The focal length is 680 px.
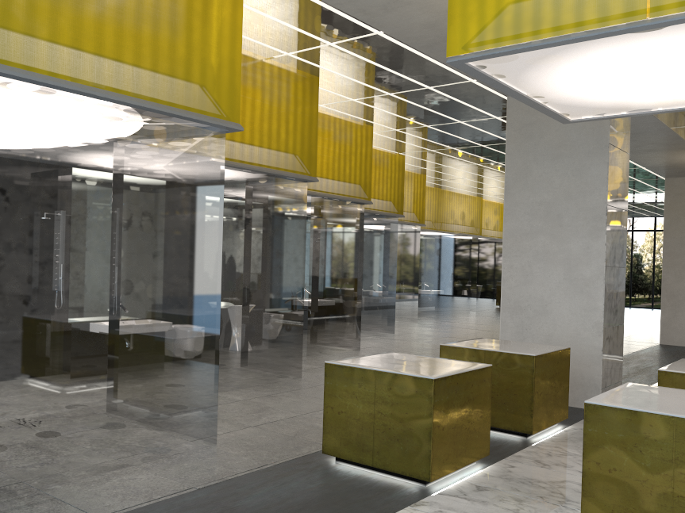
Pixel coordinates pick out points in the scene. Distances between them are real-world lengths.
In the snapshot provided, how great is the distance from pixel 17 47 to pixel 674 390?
22.9ft

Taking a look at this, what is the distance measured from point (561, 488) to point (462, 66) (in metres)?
4.46

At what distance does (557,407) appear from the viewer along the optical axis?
417 inches

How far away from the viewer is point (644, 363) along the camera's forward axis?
19322 mm

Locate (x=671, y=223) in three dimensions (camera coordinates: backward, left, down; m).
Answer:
(-24.85, -10.17, -1.06)

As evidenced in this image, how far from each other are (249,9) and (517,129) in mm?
5612

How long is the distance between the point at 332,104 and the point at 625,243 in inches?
255

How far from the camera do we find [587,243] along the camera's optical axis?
12495mm

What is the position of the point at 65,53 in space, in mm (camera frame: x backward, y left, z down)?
(-6043, 2580, -1943)

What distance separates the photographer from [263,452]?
802 centimetres

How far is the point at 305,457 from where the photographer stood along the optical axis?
7.97 meters

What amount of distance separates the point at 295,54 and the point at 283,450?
6999 millimetres

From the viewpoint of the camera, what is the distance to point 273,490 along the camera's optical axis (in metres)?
6.73

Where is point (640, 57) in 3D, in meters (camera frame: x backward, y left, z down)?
(-6.69, -2.51, -1.73)

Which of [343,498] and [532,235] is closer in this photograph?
[343,498]

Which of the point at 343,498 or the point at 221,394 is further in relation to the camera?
the point at 221,394

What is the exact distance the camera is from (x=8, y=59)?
552 cm

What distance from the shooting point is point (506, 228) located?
13.2 metres

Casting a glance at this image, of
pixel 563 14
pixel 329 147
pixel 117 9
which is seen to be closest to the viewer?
pixel 563 14

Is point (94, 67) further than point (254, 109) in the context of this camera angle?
No

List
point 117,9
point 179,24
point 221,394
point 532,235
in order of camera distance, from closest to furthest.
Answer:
point 117,9 < point 179,24 < point 221,394 < point 532,235

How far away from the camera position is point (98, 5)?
6.37m

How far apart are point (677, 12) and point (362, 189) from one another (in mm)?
12585
